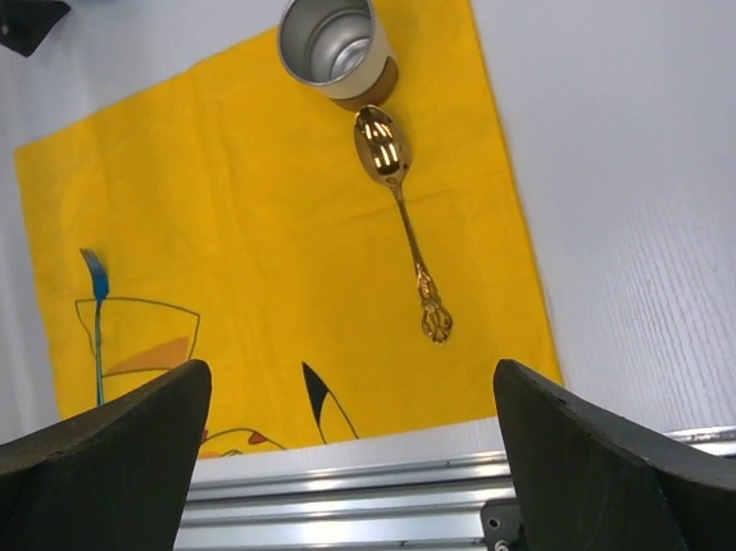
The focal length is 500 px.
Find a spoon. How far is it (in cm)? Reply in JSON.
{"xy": [384, 150], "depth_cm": 40.9}
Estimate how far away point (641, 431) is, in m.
0.094
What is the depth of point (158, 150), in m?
0.519
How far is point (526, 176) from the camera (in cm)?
39.2
